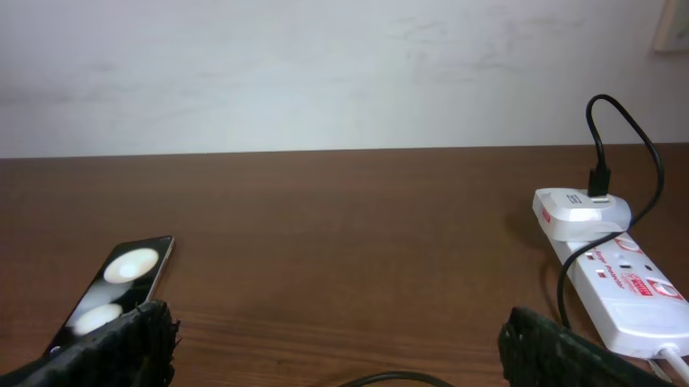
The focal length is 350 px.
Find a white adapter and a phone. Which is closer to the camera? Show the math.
White adapter: at (577, 216), depth ≈ 31.5 cm
Phone: at (125, 280), depth ≈ 36.5 cm
Comparison: 31.5 < 36.5
Closer to the camera: white adapter
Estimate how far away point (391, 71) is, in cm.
55.8
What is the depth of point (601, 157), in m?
0.32
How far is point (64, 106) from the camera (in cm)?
67.5
